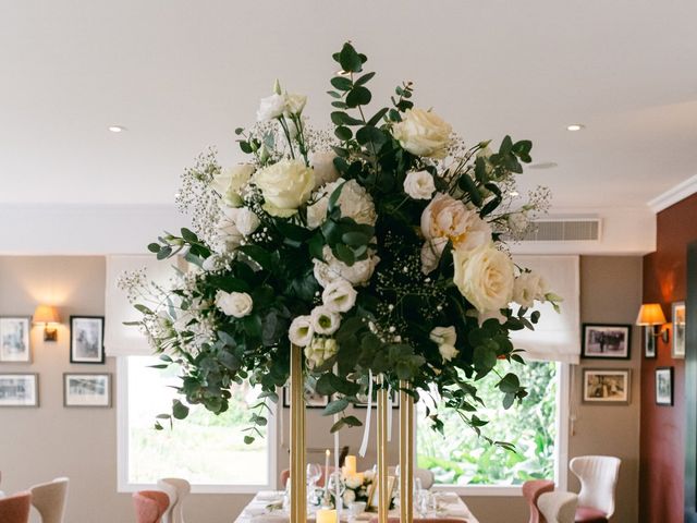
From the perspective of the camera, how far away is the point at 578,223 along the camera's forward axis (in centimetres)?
670

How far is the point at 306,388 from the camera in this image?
1.45 meters

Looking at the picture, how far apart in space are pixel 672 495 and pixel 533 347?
162cm

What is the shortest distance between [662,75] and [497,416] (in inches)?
173

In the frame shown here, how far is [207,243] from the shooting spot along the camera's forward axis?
4.35 ft

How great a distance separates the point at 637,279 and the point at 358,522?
362 centimetres

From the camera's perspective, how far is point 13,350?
718cm

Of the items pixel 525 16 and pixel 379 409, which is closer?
pixel 379 409

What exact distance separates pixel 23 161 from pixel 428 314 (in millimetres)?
4609

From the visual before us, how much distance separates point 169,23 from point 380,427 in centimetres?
196

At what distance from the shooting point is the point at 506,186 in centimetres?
138

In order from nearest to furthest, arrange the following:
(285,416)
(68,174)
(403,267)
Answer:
(403,267)
(68,174)
(285,416)

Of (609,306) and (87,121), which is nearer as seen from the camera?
(87,121)

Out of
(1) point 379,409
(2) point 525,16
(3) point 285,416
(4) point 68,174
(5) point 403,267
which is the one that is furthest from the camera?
(3) point 285,416

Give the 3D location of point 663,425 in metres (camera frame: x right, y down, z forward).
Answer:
(2.53, 1.31, 6.29)

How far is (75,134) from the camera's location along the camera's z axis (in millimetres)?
4449

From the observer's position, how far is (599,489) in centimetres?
649

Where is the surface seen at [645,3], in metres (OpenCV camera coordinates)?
(0.99, -0.86, 2.62)

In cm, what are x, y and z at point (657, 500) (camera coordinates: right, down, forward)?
(251, 194, 638)

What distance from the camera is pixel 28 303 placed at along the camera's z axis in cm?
721

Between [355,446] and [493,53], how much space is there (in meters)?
4.59

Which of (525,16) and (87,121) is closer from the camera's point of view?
(525,16)

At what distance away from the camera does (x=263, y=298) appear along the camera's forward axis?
1221mm
